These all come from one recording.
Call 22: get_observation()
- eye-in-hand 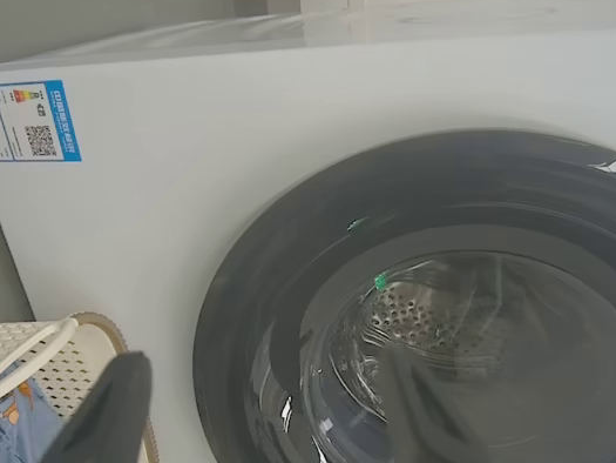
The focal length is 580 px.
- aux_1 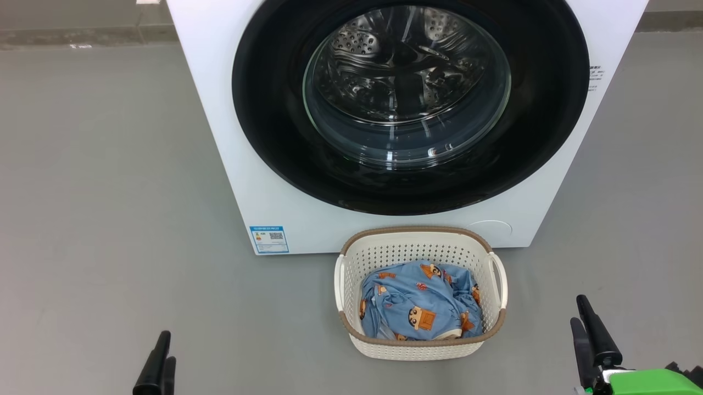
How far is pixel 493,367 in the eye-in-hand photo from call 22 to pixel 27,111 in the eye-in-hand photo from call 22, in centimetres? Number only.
46.5
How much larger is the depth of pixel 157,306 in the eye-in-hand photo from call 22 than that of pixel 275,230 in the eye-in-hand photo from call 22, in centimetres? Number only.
9.9
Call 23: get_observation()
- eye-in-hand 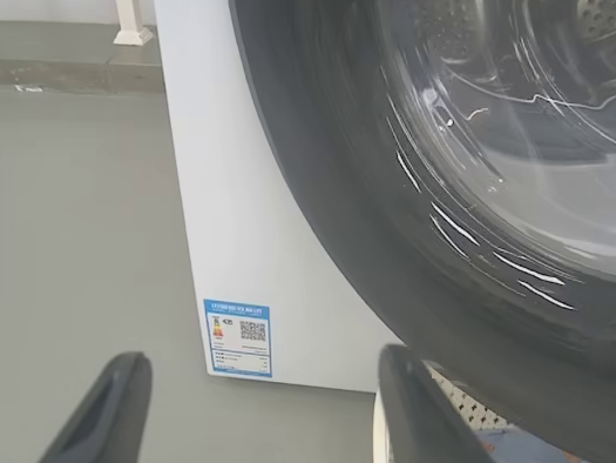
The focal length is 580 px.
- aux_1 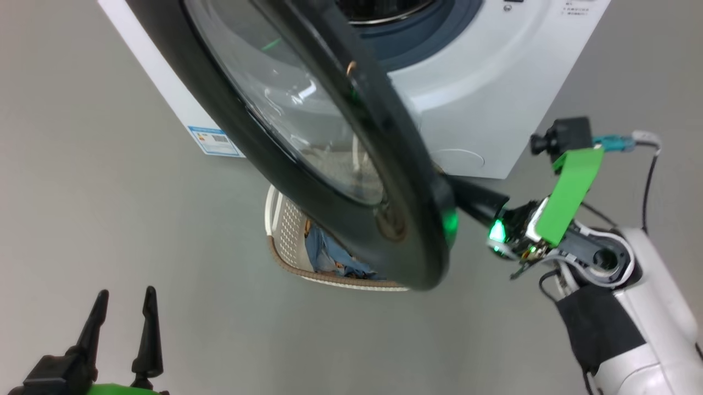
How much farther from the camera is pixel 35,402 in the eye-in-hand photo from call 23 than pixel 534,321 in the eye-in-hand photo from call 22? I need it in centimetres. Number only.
11.0
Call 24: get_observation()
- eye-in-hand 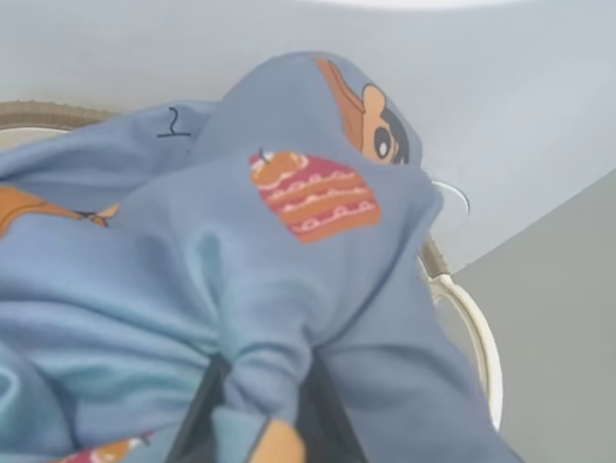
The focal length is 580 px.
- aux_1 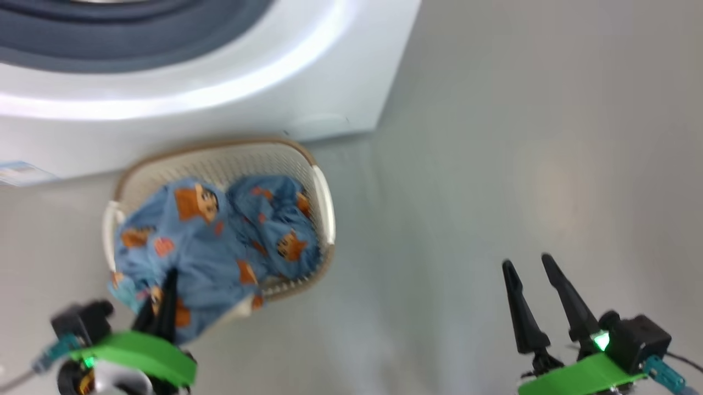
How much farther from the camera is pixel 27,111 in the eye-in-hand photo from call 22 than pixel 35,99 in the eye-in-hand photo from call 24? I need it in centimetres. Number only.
20.2
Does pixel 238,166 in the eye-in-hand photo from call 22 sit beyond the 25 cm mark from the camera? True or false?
True
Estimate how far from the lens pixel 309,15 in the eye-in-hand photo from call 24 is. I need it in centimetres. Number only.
25.8
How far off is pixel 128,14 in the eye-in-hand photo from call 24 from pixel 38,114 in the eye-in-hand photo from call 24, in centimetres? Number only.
6.8
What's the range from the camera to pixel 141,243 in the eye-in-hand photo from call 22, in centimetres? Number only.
50.6
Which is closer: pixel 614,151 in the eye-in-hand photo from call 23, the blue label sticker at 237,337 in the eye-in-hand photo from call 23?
pixel 614,151 in the eye-in-hand photo from call 23
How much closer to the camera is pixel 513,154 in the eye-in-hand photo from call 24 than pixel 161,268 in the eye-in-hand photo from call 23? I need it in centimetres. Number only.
42.2
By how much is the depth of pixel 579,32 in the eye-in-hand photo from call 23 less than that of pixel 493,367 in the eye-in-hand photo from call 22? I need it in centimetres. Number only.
11.4
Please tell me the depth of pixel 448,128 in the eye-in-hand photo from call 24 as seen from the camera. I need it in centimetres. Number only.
33.4
